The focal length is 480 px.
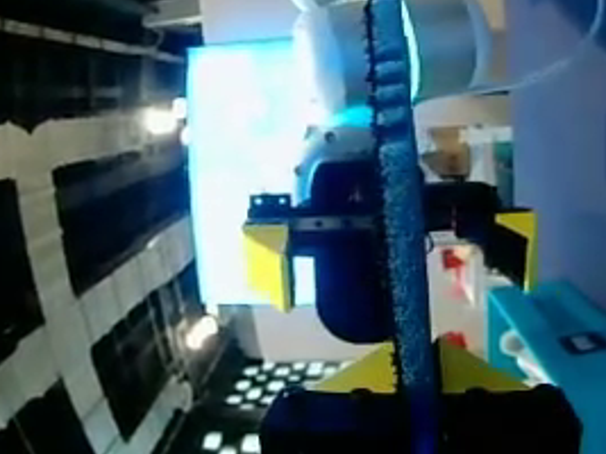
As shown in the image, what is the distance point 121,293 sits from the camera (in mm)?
5508

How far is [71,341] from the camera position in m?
4.582

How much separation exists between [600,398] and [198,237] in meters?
1.673

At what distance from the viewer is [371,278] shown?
26.8cm

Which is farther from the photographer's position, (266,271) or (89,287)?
(89,287)

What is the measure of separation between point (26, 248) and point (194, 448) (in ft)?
12.127

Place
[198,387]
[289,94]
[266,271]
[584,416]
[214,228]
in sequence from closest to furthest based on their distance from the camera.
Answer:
1. [266,271]
2. [584,416]
3. [289,94]
4. [214,228]
5. [198,387]

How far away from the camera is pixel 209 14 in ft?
6.606

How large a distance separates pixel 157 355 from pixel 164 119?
10.208ft

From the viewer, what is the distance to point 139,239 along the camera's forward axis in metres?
5.884

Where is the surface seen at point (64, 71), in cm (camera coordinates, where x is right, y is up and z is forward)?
(-261.0, 147.6, 446.3)

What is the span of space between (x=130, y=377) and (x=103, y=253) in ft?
5.104

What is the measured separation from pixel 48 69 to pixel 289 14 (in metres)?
3.479

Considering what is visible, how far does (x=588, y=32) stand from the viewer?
0.534m

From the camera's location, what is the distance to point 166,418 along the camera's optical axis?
20.192ft

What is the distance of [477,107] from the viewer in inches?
80.20

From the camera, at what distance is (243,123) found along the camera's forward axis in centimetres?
180.2

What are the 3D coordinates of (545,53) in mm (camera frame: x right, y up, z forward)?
(412, 297, 711)

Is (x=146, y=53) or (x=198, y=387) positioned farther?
(x=198, y=387)

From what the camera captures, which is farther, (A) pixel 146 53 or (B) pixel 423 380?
(A) pixel 146 53

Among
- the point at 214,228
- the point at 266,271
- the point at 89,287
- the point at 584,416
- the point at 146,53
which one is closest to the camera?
the point at 266,271

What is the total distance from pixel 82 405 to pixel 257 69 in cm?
444.2

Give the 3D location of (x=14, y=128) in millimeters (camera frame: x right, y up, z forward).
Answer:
(-2790, 772, 3896)
